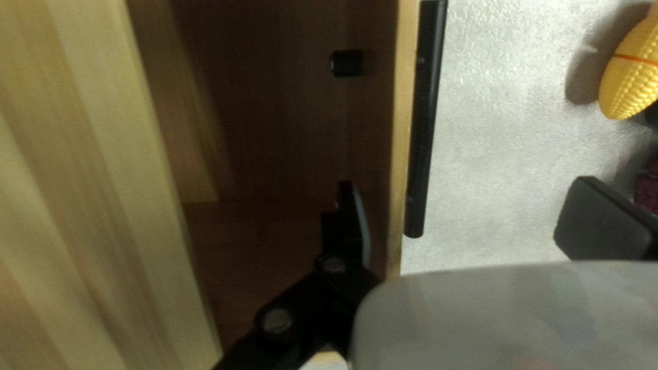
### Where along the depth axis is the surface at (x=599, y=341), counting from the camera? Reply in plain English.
The surface at (x=599, y=341) has a depth from the camera of 0.066 meters.

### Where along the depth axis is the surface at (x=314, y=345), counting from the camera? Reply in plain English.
The surface at (x=314, y=345) has a depth from the camera of 0.104 meters.

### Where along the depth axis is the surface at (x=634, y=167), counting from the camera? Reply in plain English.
The surface at (x=634, y=167) has a depth from the camera of 0.306 meters.

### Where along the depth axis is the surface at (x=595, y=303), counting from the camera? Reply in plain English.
The surface at (x=595, y=303) has a depth from the camera of 0.073 meters.

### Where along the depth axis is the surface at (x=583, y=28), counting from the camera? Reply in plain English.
The surface at (x=583, y=28) has a depth from the camera of 0.251 meters.

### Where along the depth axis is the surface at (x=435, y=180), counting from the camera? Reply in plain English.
The surface at (x=435, y=180) has a depth from the camera of 0.304 meters.

